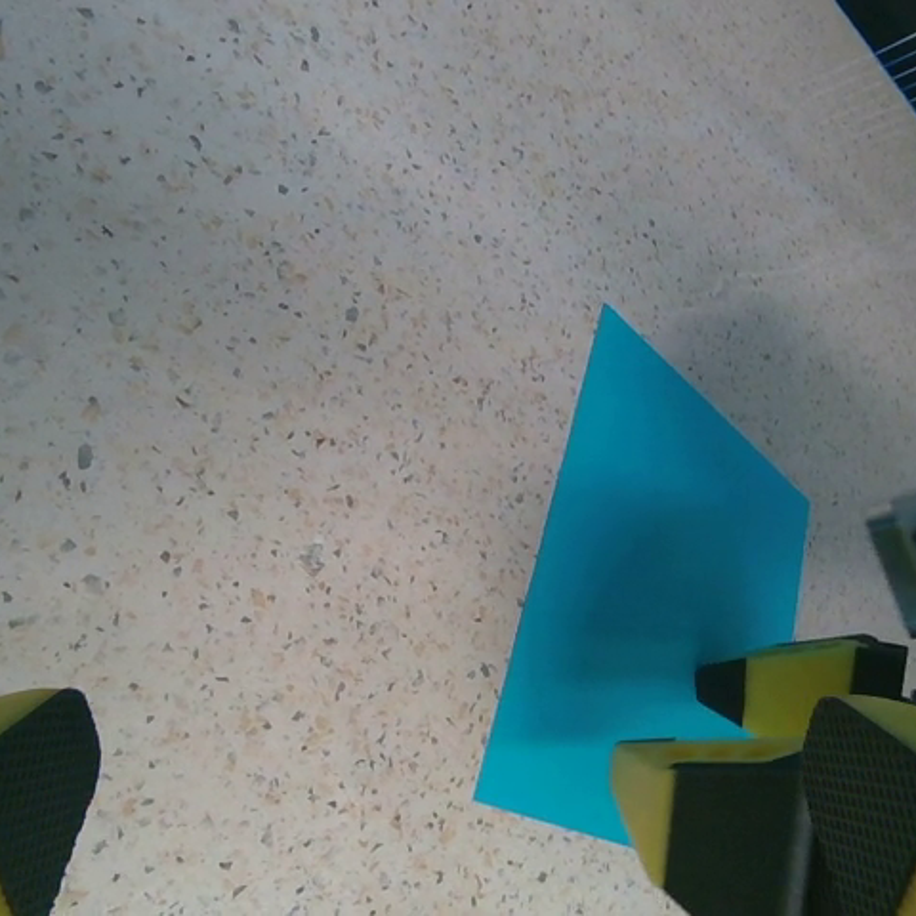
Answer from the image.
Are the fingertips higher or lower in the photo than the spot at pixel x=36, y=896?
higher
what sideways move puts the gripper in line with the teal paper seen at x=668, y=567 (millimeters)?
92 to the right
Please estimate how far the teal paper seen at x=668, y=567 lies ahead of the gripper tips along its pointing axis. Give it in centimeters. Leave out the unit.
18.9
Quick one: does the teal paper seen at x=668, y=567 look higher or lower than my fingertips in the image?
higher
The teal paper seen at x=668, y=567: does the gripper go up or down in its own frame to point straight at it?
down
